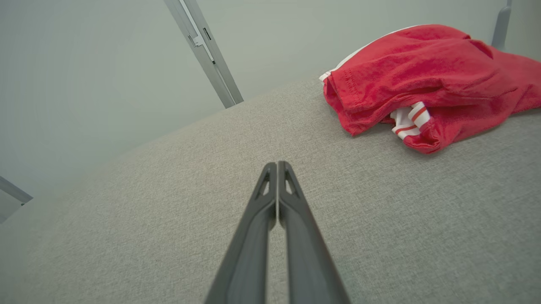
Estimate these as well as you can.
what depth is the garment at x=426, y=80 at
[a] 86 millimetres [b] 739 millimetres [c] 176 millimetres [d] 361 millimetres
[c]
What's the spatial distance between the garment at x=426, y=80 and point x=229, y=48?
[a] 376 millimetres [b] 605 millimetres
[b]
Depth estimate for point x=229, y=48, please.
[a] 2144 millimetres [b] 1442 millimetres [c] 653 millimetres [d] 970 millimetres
[c]
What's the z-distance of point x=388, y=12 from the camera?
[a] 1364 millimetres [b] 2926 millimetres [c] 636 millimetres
[c]
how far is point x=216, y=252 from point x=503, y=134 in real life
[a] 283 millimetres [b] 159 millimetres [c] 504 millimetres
[a]
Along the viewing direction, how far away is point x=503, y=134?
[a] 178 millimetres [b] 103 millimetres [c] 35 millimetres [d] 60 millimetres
[a]
